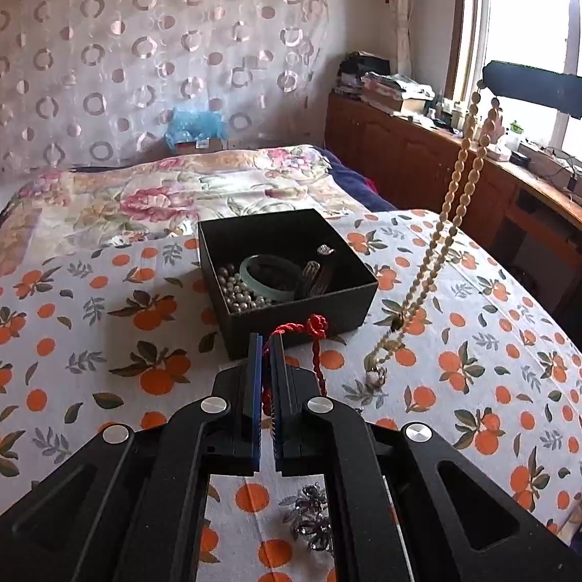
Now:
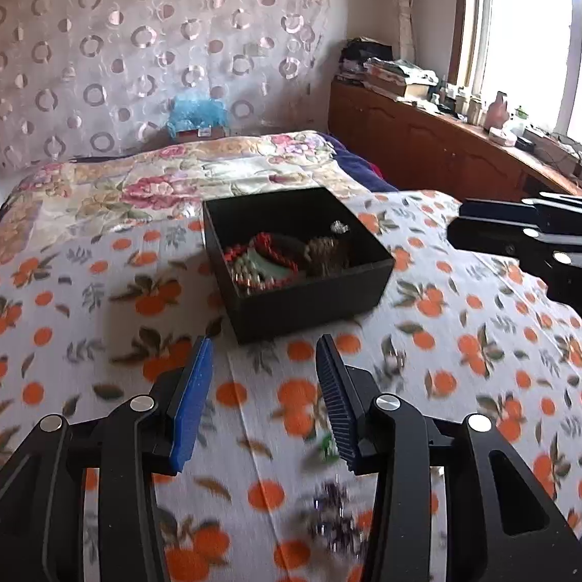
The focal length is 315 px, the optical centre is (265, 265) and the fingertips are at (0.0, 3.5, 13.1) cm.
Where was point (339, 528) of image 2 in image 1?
[319, 529]
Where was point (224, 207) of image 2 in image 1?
[217, 229]
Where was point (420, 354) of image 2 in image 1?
[401, 370]
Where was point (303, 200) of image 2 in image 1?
[293, 222]
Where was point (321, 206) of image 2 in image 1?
[310, 229]
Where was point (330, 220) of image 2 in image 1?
[318, 242]
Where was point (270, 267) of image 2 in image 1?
[260, 287]
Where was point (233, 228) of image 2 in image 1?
[226, 250]
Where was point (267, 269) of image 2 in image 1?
[257, 289]
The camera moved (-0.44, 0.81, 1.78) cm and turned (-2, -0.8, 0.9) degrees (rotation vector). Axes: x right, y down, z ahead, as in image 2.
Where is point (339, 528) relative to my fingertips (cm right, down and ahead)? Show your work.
In image 1: (319, 529)
Lens distortion: too large to triangulate
Depth by eye ~ 12.4 cm
Right of the camera ~ 4.1 cm
Down from the camera ~ 14.4 cm
Offset = (right, down, depth) - fingertips = (4.1, 14.4, 12.4) - (0.0, 3.5, 13.1) = (4.1, 10.9, -0.7) cm
Between the fingers? no
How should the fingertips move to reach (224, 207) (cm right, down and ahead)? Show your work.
In image 1: (217, 229)
Lens distortion: small
Corrected for the turn = (217, 229) rotated by (2, 0.8, -0.9) degrees = (221, 219)
Parallax in y = 219 - 207 = 12 px
Pixels from centre = 219 - 265 = -46 px
Depth = (focal length * move down - pixels from centre * move ahead) / parallax = (315 * 0.81 - (-46) * 1.78) / 12 = (255.15 - (-81.88)) / 12 = 337.03 / 12 = 28.1 cm
Right of the camera = (x - centre x) * depth / focal length = (224 - 265) * 28.1 / 315 = -3.7 cm
Down from the camera = (y - centre y) * depth / focal length = (207 - 265) * 28.1 / 315 = -5.2 cm
Offset = (right, down, depth) - fingertips = (-3.7, -5.2, 28.1) - (0.0, 3.5, 13.1) = (-3.7, -8.7, 15.0) cm
Between the fingers? no
